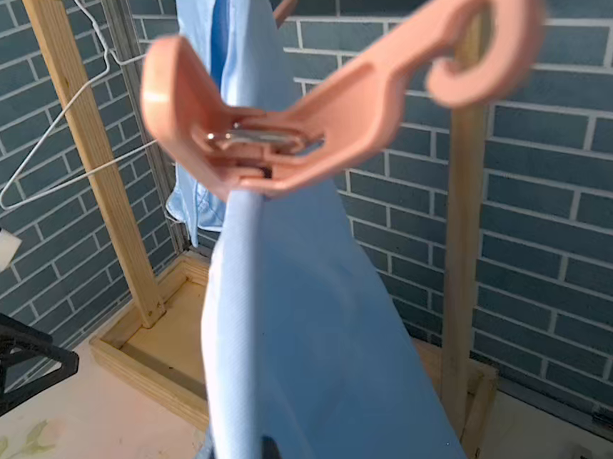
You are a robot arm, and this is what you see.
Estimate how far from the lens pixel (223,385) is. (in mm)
About 77 millimetres.
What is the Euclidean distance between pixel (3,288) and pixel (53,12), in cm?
About 45.6 centimetres.
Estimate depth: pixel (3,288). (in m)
About 0.766 metres.
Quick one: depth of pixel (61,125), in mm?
About 767 millimetres.
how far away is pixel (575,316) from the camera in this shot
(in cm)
About 65.2 centimetres.
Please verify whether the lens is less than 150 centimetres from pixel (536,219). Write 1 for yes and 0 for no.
1
